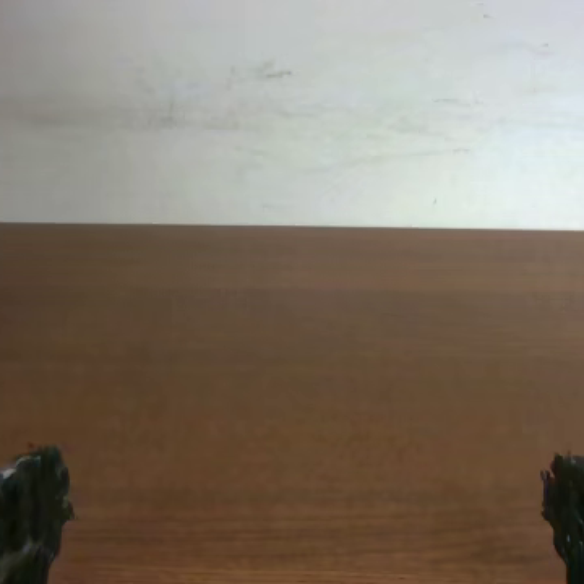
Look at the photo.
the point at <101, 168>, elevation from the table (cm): 6.7
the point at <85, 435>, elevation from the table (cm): 0.0
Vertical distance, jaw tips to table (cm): 17.2
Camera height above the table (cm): 24.9
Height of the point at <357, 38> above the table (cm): 20.5
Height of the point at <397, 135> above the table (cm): 10.8
